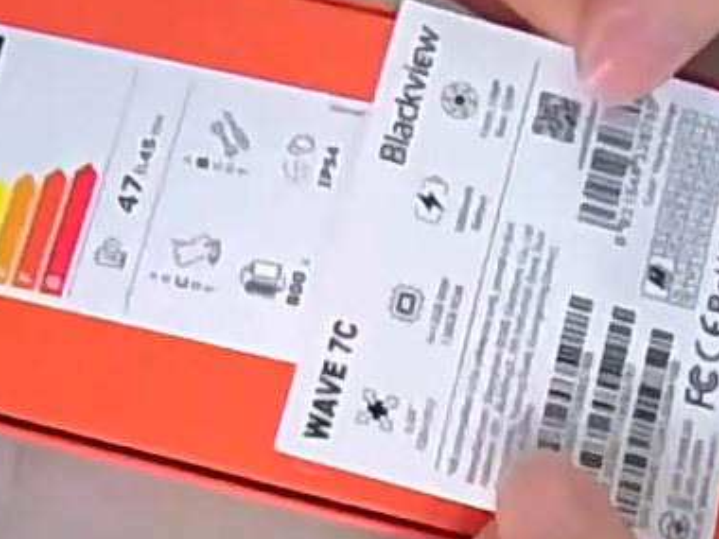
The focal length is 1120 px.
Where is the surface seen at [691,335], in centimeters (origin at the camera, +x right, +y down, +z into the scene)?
(5.4, 1.1, 18.0)

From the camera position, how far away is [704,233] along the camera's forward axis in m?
0.18

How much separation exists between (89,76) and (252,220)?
0.135 feet

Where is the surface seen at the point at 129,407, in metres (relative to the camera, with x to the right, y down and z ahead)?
(-0.039, 0.023, 0.190)

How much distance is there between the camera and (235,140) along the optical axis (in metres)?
0.20

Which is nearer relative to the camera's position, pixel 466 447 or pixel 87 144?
pixel 466 447

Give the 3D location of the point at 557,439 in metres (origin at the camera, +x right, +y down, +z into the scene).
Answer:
(0.031, 0.027, 0.174)

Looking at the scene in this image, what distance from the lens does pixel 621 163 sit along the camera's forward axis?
0.611 ft

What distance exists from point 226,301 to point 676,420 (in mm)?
78

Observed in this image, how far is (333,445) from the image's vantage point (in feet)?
0.55

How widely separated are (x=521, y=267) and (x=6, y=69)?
101mm

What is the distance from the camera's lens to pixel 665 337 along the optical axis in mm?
180

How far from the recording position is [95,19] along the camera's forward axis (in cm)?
20.9

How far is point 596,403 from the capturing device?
0.18 metres

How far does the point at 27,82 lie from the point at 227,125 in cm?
3.8

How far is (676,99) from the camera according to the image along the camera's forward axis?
7.42 inches

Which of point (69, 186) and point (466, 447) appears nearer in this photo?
point (466, 447)

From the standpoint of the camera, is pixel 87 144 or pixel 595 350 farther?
pixel 87 144

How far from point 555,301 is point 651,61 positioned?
0.138 feet

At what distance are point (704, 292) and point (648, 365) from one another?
0.053 ft

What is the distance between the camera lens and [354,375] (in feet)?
0.56
